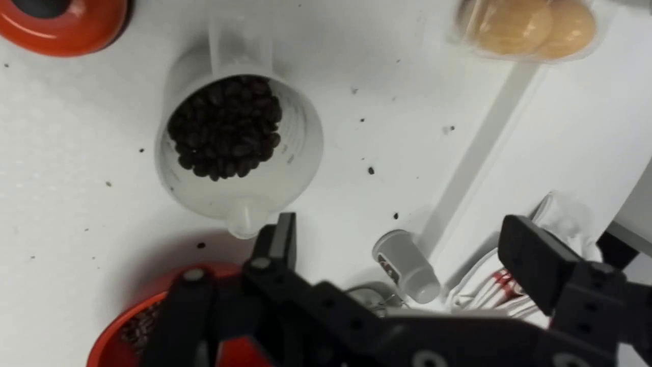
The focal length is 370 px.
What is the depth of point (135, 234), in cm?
27.8
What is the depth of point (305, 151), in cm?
21.1
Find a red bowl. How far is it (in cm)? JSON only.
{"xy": [104, 334], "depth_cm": 24.4}
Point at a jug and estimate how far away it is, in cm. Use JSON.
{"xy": [301, 137], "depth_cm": 21.3}
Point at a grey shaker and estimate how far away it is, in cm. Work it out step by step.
Location: (406, 264)
Opposite edges: (385, 234), (427, 303)
Span in pixels = √((427 − 385)² + (303 − 234)²) = 81 px
Actual span ≈ 7.8 cm
Depth = focal length × actual span / span in pixels = 370 × 7.8 / 81 = 35.6 cm
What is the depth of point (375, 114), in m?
0.307
